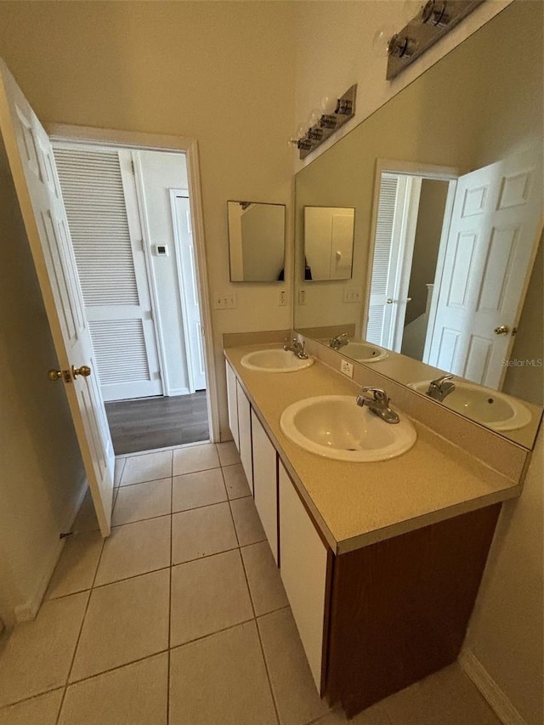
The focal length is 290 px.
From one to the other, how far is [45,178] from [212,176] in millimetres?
847

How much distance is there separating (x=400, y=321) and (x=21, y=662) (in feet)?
6.14

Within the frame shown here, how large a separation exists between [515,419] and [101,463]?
6.02ft

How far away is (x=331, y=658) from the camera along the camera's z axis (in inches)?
30.1

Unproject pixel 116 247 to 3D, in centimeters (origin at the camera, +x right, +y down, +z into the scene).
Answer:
(-144, -107, 273)

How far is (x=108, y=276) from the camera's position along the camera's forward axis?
9.09 feet

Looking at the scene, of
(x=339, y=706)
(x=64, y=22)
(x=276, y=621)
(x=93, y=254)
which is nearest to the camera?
(x=339, y=706)

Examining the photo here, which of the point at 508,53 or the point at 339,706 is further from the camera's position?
the point at 339,706

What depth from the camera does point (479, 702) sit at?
92cm

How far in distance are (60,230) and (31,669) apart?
1877mm

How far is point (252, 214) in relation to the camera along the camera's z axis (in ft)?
6.21

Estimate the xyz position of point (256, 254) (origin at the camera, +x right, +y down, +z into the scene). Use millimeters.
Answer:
(-105, -719, 1958)

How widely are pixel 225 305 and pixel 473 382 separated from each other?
1523mm

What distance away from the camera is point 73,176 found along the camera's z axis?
2.48m

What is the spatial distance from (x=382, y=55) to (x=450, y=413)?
1.28 metres

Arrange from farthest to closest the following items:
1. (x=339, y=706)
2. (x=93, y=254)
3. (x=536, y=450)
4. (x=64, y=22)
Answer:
(x=93, y=254) → (x=64, y=22) → (x=339, y=706) → (x=536, y=450)

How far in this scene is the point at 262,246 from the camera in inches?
77.0

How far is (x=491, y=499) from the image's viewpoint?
719mm

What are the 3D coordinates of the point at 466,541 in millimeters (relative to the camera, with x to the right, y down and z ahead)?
(520, 481, 787)

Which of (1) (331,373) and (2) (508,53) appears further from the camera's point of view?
(1) (331,373)

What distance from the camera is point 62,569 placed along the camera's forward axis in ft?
4.45

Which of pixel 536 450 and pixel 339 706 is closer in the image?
pixel 536 450

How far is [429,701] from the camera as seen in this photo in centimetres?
93
